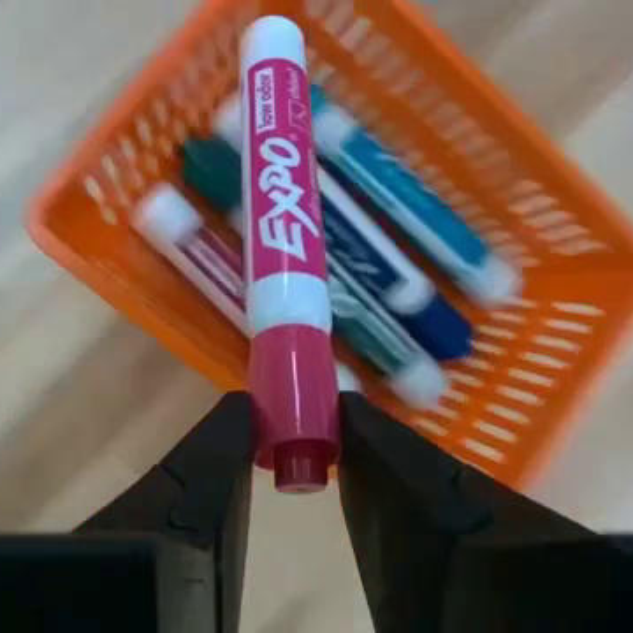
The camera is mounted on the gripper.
find the forward offset of the magenta-and-white Expo marker located at (283, 229) from the fingertips along the gripper's axis
Roughly is fine. Tell me briefly. -> Close to 18 mm.
In this picture, the orange tray located at (523, 229) is left of the gripper or right? Tell me briefly. -> Right.
How far ahead, along the approach direction, is the orange tray located at (523, 229) from the gripper fingers? Roughly is fine. Tell me briefly. -> Roughly 92 mm ahead of the tips.
In the wrist view, how should the gripper be shifted to sit in line with the magenta-and-white Expo marker located at (283, 229)? Roughly is fine. Tell me briefly. -> It needs 2 mm left and 34 mm up.
